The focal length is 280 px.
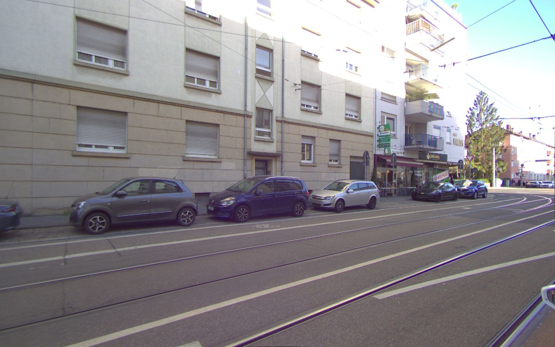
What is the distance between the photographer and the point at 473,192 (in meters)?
23.9

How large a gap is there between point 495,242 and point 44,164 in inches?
550

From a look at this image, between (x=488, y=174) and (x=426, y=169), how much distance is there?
145 feet

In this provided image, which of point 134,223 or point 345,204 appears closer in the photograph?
point 134,223

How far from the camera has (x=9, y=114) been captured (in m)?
9.52

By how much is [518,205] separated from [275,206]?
13885 mm

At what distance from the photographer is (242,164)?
15014 mm

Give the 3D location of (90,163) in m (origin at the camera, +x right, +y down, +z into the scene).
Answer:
(-7.25, -0.44, 10.94)

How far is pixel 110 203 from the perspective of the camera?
8.05 meters

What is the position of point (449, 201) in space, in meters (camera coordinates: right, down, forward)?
(11.22, 1.67, 18.79)

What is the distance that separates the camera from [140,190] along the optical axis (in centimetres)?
981

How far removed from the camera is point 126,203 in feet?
27.2

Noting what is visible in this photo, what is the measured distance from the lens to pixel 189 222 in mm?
9676

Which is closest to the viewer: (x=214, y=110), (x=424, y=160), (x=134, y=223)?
(x=134, y=223)

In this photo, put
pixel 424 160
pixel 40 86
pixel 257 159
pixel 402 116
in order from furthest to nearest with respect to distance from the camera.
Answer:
pixel 424 160 > pixel 402 116 > pixel 257 159 > pixel 40 86

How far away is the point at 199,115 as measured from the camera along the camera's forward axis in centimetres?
1353

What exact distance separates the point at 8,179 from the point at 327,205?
12.1 meters

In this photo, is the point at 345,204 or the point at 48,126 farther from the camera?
the point at 345,204

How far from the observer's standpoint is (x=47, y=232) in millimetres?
7713

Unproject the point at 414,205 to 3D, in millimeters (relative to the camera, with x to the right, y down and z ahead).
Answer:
(7577, 1638, 16054)

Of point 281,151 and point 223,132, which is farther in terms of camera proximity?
point 281,151

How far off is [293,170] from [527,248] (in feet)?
39.7

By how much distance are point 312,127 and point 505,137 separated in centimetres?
7039
